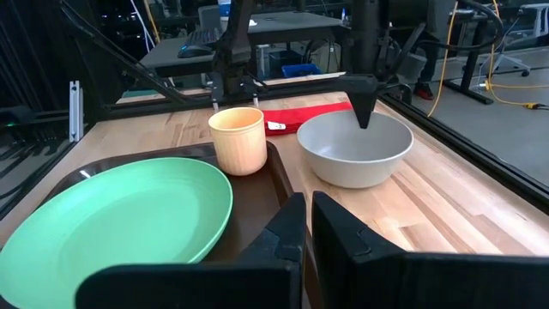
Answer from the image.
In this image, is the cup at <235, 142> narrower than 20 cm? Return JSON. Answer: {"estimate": true}
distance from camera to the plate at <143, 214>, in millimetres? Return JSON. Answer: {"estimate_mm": 383}
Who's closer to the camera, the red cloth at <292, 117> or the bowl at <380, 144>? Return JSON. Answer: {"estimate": "bowl"}
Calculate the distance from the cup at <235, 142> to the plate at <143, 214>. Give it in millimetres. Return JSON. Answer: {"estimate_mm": 162}
